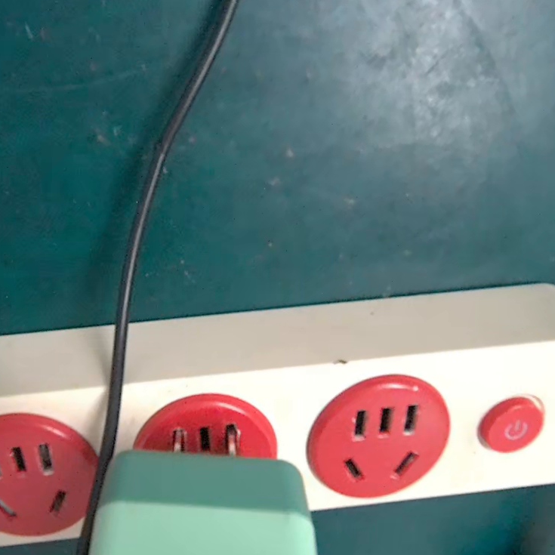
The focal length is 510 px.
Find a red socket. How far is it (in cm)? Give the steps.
Location: (205, 420)
Edge pixels: (148, 419), (272, 428)
Size in the image = √((272 − 148)² + (428 − 419)²) = 124 px
Physical size ≈ 2.9 cm
Distance from the camera = focal length × physical size ÷ size in the image = 510 × 2.9 ÷ 124 = 11.9 cm
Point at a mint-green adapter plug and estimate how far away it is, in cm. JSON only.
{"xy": [194, 519], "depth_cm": 9.0}
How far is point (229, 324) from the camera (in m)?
0.132
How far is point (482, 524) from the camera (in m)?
0.190
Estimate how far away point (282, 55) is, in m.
0.113
